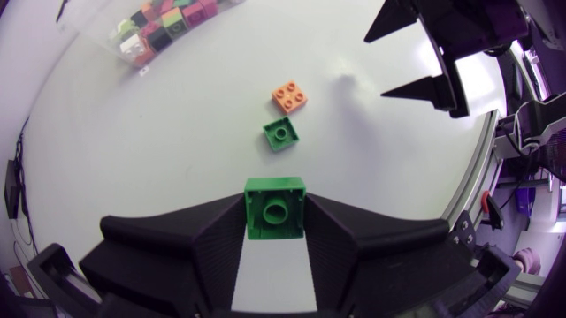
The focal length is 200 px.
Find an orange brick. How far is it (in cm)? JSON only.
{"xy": [289, 97], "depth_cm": 23.4}
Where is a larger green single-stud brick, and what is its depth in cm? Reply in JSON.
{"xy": [274, 194], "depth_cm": 10.4}
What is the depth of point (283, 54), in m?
0.264
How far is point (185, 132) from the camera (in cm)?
24.5
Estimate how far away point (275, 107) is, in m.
0.251
